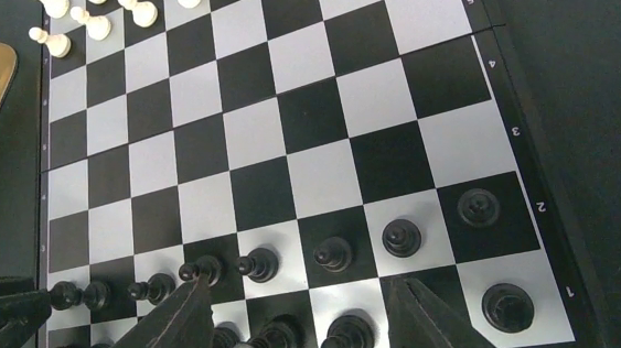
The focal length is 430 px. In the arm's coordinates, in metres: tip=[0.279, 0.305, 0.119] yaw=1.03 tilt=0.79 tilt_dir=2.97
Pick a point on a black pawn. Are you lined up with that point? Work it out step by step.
Black pawn: pixel (332, 253)
Spot straight below the gripper: (376, 289)
Error right in the image ~ -0.017 m
Error up in the image ~ 0.014 m
Image right, in the arm's axes = (cos(yaw), sin(yaw)) = (cos(1.03), sin(1.03)) = (0.515, 0.857)
Image up, in the arm's axes = (-sin(yaw), cos(yaw)) = (-0.857, 0.515)
Move = error right * image right + error up * image up = -0.017 * (0.515, 0.857) + 0.014 * (-0.857, 0.515) = (-0.021, -0.007) m
Target = tip + move = (0.279, 0.305) + (-0.021, -0.007) = (0.258, 0.298) m
Length of the move = sqrt((-0.021)**2 + (-0.007)**2) = 0.022 m
Lined up (within 0.02 m)? 0.022 >= 0.02, so no
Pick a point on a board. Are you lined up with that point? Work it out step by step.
Board: pixel (332, 97)
Spot straight below the gripper: (376, 289)
Error right in the image ~ -0.017 m
Error up in the image ~ 0.088 m
Image right, in the arm's axes = (cos(yaw), sin(yaw)) = (cos(1.03), sin(1.03)) = (0.515, 0.857)
Image up, in the arm's axes = (-sin(yaw), cos(yaw)) = (-0.857, 0.515)
Move = error right * image right + error up * image up = -0.017 * (0.515, 0.857) + 0.088 * (-0.857, 0.515) = (-0.084, 0.031) m
Target = tip + move = (0.279, 0.305) + (-0.084, 0.031) = (0.195, 0.336) m
Length of the move = sqrt((-0.084)**2 + 0.031**2) = 0.090 m
Lined up (within 0.02 m)? 0.090 >= 0.02, so no
